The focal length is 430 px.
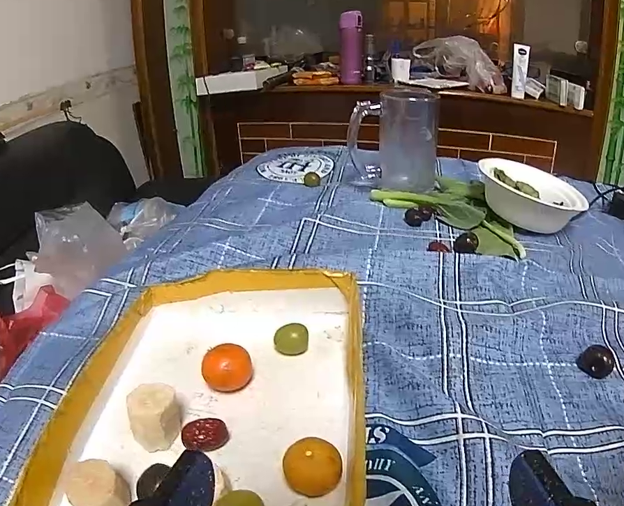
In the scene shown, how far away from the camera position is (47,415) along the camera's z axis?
262 millimetres

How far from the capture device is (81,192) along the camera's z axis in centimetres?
113.5

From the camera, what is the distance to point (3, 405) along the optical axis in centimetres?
27.1

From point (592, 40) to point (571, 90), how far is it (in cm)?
21.9

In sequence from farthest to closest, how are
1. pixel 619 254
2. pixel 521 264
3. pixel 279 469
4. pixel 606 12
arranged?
pixel 606 12, pixel 619 254, pixel 521 264, pixel 279 469

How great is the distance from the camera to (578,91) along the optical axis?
98.1 centimetres

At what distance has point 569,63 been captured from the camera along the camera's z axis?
43.11 inches

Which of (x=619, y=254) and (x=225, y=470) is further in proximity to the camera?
(x=619, y=254)

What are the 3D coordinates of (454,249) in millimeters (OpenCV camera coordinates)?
(154, -7, 450)

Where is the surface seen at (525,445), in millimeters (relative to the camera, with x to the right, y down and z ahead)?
(133, 116, 222)

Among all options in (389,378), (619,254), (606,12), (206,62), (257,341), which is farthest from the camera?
(206,62)

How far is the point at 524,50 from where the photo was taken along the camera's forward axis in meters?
0.995

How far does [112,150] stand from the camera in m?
1.295

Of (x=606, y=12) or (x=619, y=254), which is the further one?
(x=606, y=12)

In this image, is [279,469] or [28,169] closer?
[279,469]

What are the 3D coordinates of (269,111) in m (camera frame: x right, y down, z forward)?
(-0.138, -0.448, 1.294)

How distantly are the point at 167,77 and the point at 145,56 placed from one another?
145 mm

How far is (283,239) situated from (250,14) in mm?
1247

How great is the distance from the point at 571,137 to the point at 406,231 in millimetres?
903

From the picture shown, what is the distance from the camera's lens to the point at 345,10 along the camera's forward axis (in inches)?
49.21

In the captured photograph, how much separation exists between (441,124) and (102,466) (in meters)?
1.159

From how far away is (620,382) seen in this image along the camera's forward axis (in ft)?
0.856

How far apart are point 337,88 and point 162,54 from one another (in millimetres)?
730
